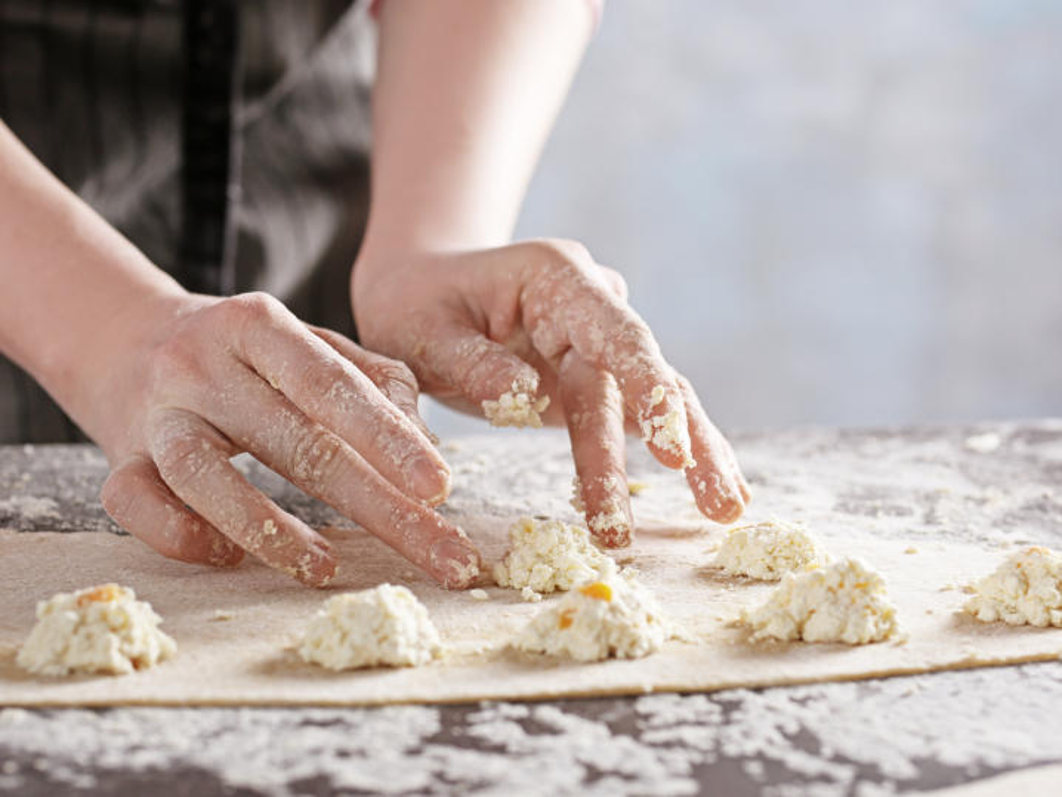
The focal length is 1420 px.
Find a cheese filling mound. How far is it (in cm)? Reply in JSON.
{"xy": [829, 606], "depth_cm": 46.0}
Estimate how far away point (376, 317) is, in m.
0.659
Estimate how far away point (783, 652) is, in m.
0.453
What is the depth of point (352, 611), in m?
0.441
